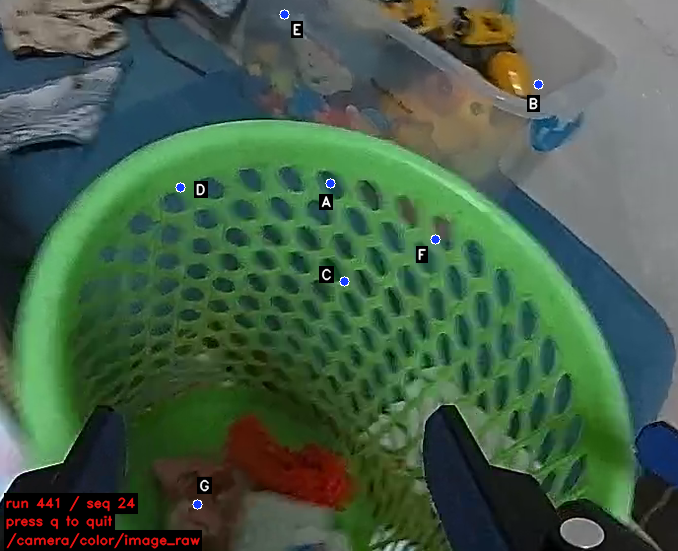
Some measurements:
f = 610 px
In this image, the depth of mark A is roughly 334 millimetres.
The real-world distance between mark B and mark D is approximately 618 millimetres.
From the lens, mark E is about 708 millimetres away.
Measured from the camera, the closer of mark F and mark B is mark F.
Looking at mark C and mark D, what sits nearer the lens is mark D.
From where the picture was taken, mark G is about 381 millimetres away.
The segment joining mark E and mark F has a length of 487 millimetres.
